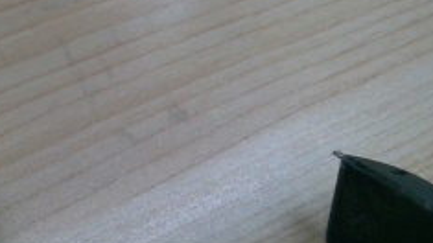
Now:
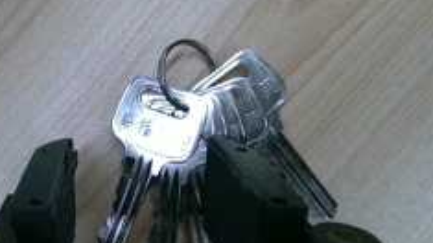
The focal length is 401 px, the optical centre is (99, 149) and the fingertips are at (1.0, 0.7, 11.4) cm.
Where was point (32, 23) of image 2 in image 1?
[375, 78]
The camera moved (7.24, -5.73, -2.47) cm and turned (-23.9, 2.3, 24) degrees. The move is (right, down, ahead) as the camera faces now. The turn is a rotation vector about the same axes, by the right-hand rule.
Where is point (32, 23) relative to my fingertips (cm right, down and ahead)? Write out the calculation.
In image 1: (375, 78)
Lens distortion: small
Corrected for the turn = (375, 78) rotated by (23.9, -2.3, -24) degrees = (315, -251)
Disparity in x = 315 − 32 = 283 px
Pixels from centre = 315 − 99 = 216 px
Depth = (focal length × move right − pixels from centre × move ahead) / disparity = (401 × 7.24 − 216 × (-2.47)) / 283 = (2903.24 − (-533.52)) / 283 = 3436.76 / 283 = 12.1 cm
Right of the camera = (x − centre x) × depth / focal length = (32 − 99) × 12.1 / 401 = -2.0 cm
Down from the camera = (y − centre y) × depth / focal length = (23 − 149) × 12.1 / 401 = -3.8 cm
From the fingertips = (right, down, depth) − fingertips = (-2.0, -3.8, 12.1) − (1.0, 0.7, 11.4) = (-3.0, -4.5, 0.7) cm
If I closed now, would that point be between the fingertips? no
